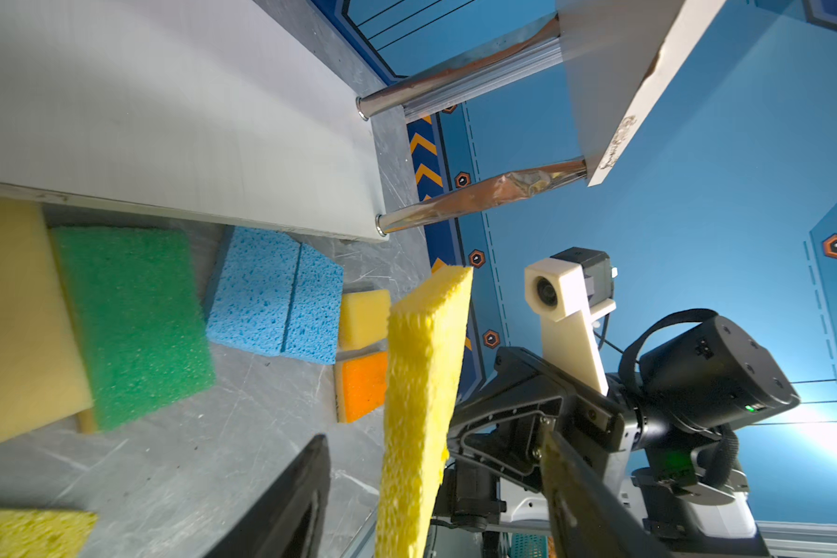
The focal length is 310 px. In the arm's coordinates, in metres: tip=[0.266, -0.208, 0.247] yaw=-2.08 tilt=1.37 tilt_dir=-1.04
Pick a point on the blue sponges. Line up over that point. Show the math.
Blue sponges: pixel (274, 299)
Where the gripper would land: (102, 465)
Offset right in the picture: about 0.105 m
Offset up in the picture: about 0.140 m
Picture right, in the arm's axes = (cos(yaw), sin(yaw)) = (cos(-2.08), sin(-2.08)) = (-0.487, -0.873)
Picture up, in the arm's axes = (-sin(yaw), cos(yaw)) = (0.873, -0.487)
Move = offset right * picture right + offset up * picture up = 0.105 * (-0.487, -0.873) + 0.140 * (0.873, -0.487) = (0.071, -0.160) m
Goal = tip + move = (0.266, -0.208) + (0.071, -0.160) = (0.337, -0.368) m
Length of the move = sqrt(0.071^2 + (-0.160)^2) = 0.175 m
Lined up before the move (within 0.02 m)? 0.175 >= 0.02, so no
